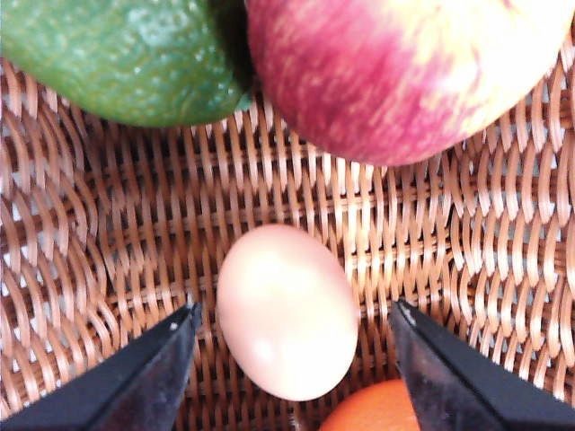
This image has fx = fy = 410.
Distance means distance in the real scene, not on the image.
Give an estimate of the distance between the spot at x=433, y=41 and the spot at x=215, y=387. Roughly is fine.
Around 15 centimetres, point to point.

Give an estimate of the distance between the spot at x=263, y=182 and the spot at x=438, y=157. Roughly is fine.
Around 6 centimetres, point to point.

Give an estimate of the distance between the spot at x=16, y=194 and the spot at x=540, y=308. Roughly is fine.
Around 16 centimetres, point to point.

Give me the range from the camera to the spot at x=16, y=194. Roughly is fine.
About 12 centimetres from the camera.

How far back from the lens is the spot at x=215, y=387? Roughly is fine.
It's about 16 centimetres away.

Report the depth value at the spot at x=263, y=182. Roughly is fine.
Roughly 15 centimetres from the viewpoint.

